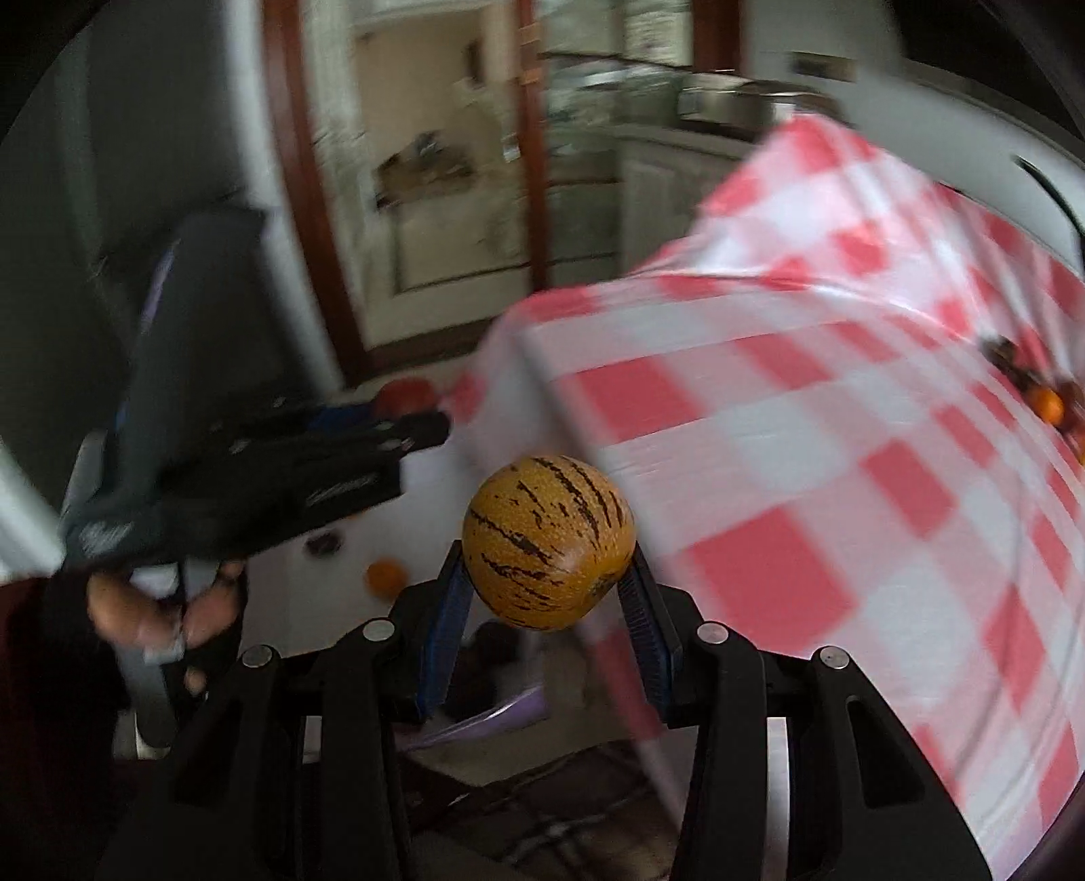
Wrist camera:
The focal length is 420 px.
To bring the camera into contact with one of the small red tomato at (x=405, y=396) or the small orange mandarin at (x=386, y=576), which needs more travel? the small orange mandarin
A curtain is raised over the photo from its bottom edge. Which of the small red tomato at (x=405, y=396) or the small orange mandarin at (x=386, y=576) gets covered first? the small orange mandarin
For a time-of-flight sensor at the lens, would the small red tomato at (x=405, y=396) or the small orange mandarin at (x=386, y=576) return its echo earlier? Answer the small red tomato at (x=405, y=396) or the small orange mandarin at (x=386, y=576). the small red tomato
